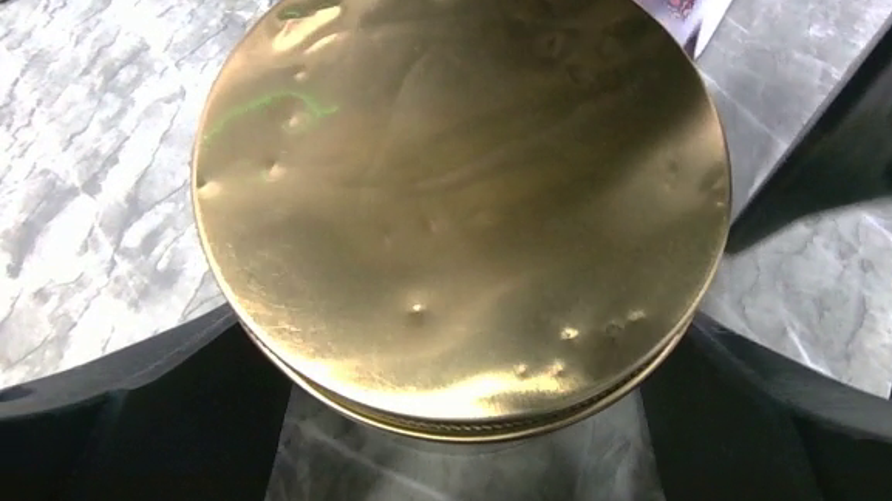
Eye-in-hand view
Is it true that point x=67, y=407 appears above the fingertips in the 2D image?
No.
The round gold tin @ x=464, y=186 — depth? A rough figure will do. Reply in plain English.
The distance between the lens and the round gold tin @ x=464, y=186 is 3 inches.
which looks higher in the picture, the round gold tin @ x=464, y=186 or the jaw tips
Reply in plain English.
In the picture, the round gold tin @ x=464, y=186 appears higher than the jaw tips.
